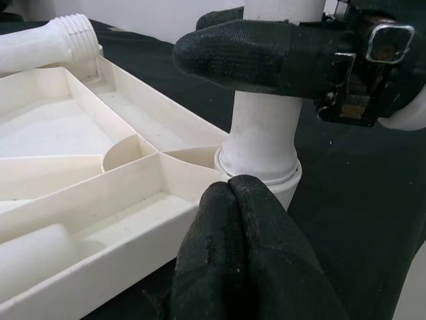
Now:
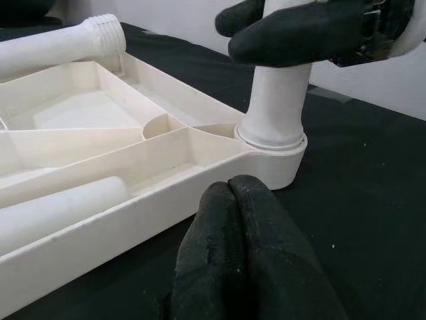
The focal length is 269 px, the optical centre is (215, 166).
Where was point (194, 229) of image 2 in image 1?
on the gripper
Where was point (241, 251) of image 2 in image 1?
on the gripper
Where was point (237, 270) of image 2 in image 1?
on the gripper
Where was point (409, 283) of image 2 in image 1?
out of view
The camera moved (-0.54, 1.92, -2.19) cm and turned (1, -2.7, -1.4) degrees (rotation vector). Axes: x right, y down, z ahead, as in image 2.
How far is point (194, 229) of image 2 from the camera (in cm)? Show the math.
In image 1: it moves with the camera, so can't triangulate
Depth ≈ 7.0 cm
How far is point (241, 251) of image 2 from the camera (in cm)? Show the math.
In image 1: it moves with the camera, so can't triangulate
Depth ≈ 6.2 cm
